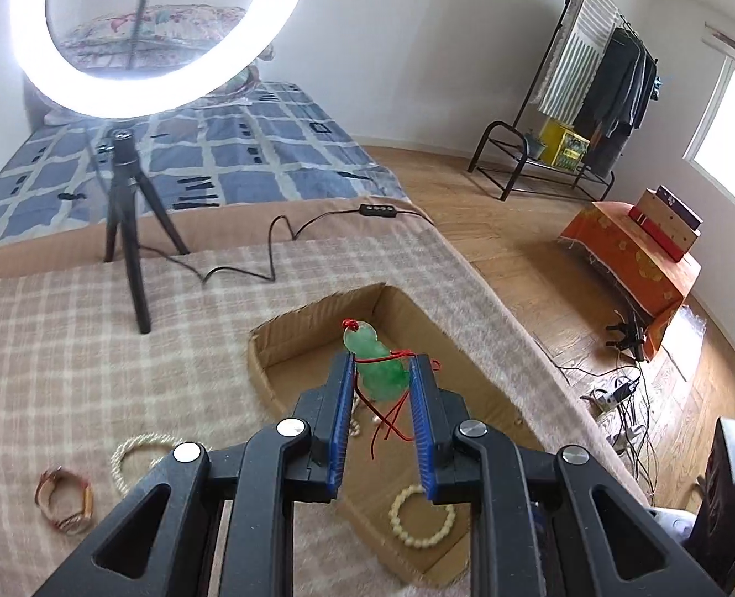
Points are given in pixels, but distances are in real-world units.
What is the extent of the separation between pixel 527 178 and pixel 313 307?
2.364 metres

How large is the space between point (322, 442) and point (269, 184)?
1.986 ft

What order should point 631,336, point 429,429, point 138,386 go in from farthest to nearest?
1. point 631,336
2. point 138,386
3. point 429,429

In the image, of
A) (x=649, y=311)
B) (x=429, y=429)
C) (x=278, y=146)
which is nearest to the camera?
(x=429, y=429)

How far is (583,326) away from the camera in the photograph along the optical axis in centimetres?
111.6

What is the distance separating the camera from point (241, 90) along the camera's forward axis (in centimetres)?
85.3

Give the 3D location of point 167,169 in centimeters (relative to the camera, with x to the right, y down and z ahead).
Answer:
(-40.1, -24.7, 55.7)

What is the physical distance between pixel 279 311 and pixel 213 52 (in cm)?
27.9

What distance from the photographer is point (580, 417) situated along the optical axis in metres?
0.363

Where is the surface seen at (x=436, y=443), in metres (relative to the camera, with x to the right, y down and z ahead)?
(0.016, 0.035, 0.076)

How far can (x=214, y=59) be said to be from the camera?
203 millimetres

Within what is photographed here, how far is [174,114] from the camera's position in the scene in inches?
29.49

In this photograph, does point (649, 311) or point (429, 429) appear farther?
point (649, 311)

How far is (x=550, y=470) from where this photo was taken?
0.213 feet

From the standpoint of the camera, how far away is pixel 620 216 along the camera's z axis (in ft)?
4.409

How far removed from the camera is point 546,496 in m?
0.062

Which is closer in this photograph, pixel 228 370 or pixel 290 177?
pixel 228 370

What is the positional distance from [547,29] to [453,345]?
237.1 cm

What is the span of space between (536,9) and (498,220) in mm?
1461

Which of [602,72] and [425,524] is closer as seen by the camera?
[425,524]

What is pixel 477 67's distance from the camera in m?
1.577

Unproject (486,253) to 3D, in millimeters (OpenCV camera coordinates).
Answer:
(466, -172, 1272)

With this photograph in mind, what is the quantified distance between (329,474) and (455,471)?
0.094ft
